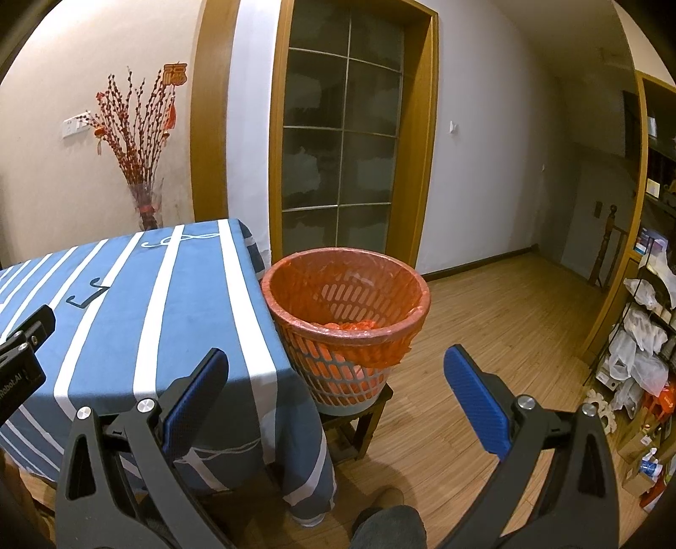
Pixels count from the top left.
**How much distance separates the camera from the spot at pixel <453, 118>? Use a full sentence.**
As far as I can tell, the spot at pixel <453, 118> is 1.47 m from the camera.

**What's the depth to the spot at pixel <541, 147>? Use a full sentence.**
Looking through the camera, the spot at pixel <541, 147> is about 2.19 m away.

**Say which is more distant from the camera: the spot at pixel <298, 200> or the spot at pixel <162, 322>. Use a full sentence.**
Measured from the camera, the farther of the spot at pixel <298, 200> and the spot at pixel <162, 322> is the spot at pixel <298, 200>.

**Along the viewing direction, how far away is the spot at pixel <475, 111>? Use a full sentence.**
The camera sees the spot at pixel <475, 111> at a depth of 1.53 m.

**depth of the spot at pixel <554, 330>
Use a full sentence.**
The spot at pixel <554, 330> lies at roughly 1.48 m from the camera.

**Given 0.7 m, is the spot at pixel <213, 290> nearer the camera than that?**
Yes

